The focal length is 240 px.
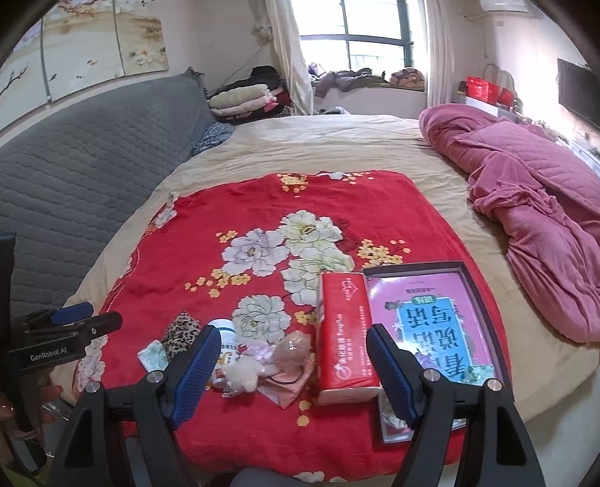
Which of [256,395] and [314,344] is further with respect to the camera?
[314,344]

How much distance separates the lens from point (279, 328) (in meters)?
0.377

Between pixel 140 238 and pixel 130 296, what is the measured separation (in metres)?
0.259

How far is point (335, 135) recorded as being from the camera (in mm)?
1192

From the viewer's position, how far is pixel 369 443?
0.221 meters

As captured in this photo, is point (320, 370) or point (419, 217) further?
point (419, 217)

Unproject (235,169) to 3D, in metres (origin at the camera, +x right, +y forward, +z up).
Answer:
(-0.271, 0.950, 0.320)

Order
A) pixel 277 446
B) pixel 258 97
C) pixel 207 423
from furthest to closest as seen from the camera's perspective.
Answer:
pixel 258 97 > pixel 207 423 > pixel 277 446

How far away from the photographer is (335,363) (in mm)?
249

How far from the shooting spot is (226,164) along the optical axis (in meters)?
1.008

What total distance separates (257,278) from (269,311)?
3.43 inches

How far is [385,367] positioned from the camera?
0.087 meters

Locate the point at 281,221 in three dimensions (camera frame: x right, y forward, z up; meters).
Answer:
(-0.049, 0.609, 0.056)

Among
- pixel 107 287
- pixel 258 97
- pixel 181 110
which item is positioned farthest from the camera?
pixel 258 97

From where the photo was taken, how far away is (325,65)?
2.604m

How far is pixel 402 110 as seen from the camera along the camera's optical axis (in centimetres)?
246.9

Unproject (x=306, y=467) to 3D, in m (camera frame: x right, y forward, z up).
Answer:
(0.011, 0.208, -0.294)

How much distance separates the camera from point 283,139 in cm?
120.1

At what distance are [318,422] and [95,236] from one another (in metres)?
0.891

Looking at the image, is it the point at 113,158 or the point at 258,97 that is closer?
the point at 113,158

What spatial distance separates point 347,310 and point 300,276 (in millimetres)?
168

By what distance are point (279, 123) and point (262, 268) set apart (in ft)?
4.490

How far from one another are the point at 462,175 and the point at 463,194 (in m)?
0.164
